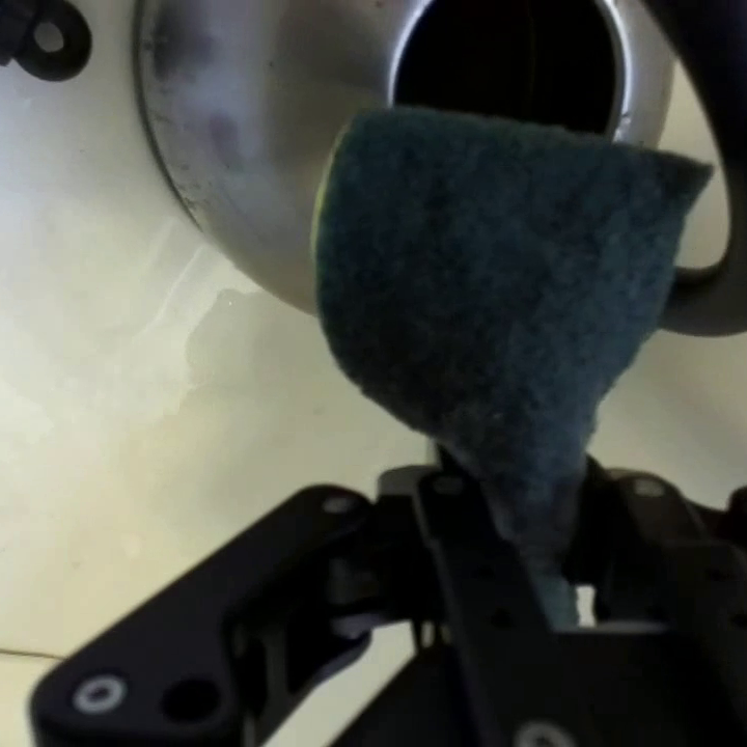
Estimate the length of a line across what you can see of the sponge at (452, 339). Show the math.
Physical span ~ 5.5 cm
Edges: (318, 297), (609, 388)
Span in the image = sqrt((609 - 318)**2 + (388 - 297)**2) = 305 px
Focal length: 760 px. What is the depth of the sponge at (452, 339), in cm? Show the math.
Depth = focal length * physical span / span in the image = 760 * 5.5 / 305 = 13.7 cm
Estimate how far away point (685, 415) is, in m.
0.348
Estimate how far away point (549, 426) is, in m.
0.131
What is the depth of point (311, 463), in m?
0.398
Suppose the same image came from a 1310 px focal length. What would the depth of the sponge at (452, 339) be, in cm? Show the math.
Depth = focal length * physical span / span in the image = 1310 * 5.5 / 305 = 23.6 cm
